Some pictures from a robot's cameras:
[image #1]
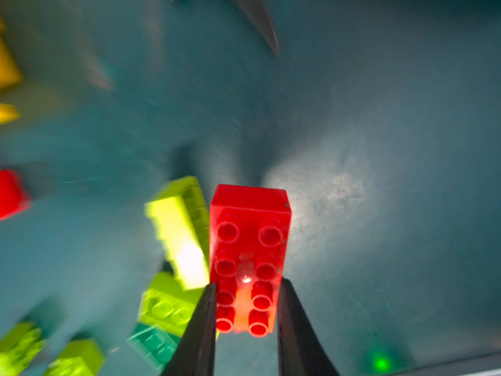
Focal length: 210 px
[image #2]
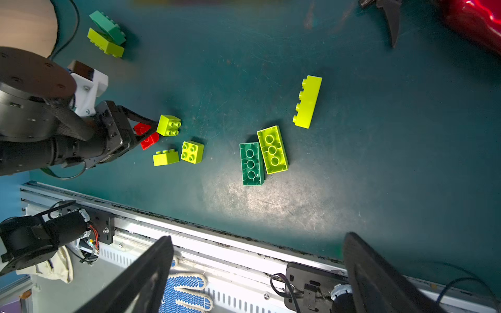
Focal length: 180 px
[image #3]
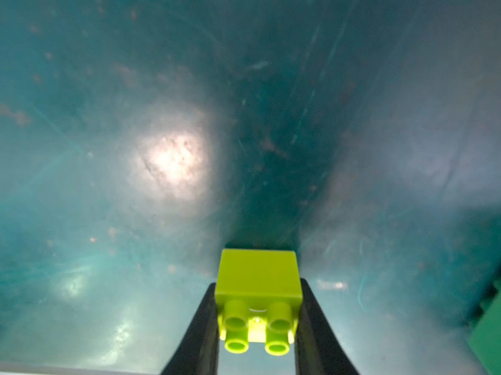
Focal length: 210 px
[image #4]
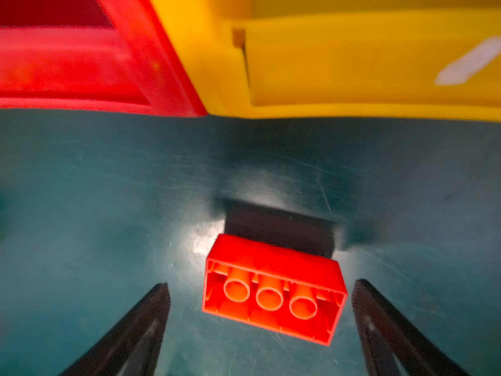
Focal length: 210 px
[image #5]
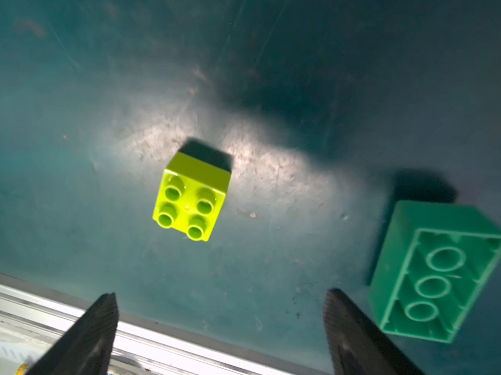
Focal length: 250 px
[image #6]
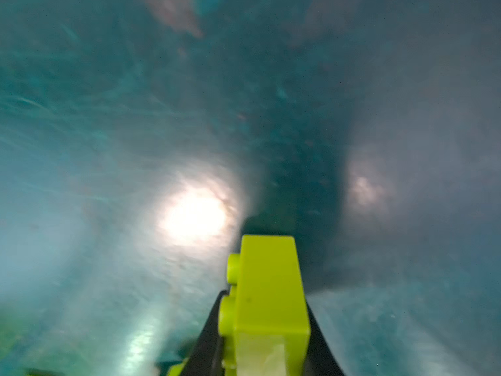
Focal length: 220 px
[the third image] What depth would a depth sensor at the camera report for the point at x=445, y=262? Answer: approx. 10 cm
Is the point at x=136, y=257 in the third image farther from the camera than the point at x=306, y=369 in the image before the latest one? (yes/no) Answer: no
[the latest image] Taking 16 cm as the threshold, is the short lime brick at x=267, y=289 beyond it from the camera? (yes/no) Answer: no
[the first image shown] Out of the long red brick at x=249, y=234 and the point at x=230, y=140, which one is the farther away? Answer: the point at x=230, y=140
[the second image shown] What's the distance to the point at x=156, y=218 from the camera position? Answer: approx. 38 cm
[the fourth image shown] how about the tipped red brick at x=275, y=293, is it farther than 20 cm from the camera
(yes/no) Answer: no
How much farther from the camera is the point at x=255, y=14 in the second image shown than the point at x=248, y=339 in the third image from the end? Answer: 13 cm
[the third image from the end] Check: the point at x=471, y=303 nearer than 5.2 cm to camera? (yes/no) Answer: no
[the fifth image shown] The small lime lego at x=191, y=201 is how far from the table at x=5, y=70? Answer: approx. 12 cm
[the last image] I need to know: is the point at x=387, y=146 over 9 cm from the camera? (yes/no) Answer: no
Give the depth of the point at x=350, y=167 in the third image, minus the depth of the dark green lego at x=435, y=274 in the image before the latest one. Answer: -5 cm
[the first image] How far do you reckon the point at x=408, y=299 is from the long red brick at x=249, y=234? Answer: approx. 17 cm
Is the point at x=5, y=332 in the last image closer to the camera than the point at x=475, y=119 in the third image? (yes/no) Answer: no
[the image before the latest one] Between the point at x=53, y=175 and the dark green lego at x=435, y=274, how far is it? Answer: approx. 21 cm
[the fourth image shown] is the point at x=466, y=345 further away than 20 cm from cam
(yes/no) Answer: no
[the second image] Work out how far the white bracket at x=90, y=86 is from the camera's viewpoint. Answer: approx. 26 cm
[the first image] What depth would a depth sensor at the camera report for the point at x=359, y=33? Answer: approx. 12 cm
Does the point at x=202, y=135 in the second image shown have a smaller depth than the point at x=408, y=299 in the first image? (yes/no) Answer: no
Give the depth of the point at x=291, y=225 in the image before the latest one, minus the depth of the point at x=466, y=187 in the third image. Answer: 7 cm
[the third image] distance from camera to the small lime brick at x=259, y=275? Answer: approx. 8 cm
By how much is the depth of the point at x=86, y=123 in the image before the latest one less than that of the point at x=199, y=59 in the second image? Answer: 19 cm
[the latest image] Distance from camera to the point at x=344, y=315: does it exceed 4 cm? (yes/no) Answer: yes
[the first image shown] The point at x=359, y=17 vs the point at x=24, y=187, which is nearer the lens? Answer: the point at x=359, y=17
